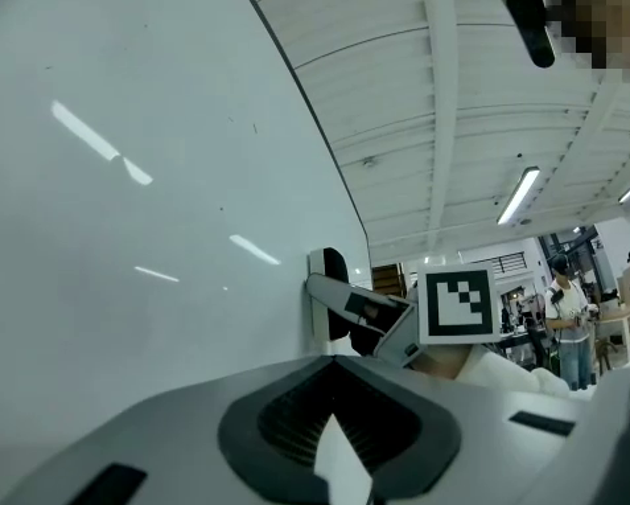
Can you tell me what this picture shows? A wide-angle view from a gripper shows a glossy white board, another gripper part with a black-and-white square marker, and a person standing in a bright workshop.
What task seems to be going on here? A gripper seems to be working at a large whiteboard, possibly wiping it or handling something against it.
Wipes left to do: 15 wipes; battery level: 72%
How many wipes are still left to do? There are 15 wipes left to do.
Estimate depth: the spot at <336, 261>. (in millimetres) No need to be exact. 249 mm
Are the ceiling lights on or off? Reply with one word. On
